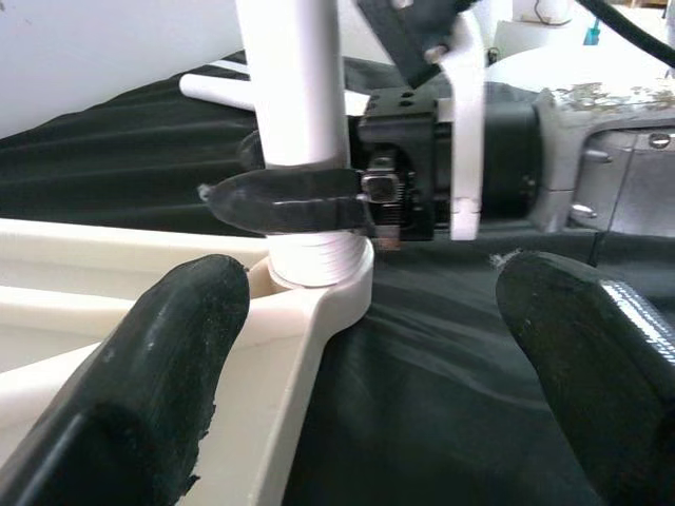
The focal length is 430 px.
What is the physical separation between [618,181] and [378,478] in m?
0.148

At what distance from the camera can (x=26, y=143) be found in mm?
423

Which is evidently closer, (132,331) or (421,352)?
(132,331)

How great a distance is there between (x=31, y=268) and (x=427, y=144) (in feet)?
0.839

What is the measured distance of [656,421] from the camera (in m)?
0.057

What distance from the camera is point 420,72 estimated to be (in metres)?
0.138

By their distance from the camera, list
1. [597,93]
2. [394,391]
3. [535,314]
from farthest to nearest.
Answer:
[394,391]
[597,93]
[535,314]

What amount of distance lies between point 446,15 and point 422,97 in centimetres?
4.2

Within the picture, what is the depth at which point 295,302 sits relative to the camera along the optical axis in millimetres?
204

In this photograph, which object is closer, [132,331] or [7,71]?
[132,331]

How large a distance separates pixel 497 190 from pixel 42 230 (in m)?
0.266

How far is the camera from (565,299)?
7.5cm

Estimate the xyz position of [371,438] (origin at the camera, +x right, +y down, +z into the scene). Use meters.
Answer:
(0.014, 0.084, 0.191)

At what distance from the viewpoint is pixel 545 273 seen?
0.270 feet

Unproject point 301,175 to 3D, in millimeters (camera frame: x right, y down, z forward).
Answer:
(-16, -30, 170)

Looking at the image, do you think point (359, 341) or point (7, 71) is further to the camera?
point (7, 71)

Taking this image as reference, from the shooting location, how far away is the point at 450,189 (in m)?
0.162

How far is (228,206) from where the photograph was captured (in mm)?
180

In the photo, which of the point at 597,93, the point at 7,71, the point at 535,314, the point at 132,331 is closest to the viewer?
the point at 132,331

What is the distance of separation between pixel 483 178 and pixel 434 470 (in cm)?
12.2

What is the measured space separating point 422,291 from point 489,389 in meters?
0.073

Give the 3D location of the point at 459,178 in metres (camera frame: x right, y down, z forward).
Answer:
(0.044, -0.027, 0.158)

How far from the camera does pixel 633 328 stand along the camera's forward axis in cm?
6.3
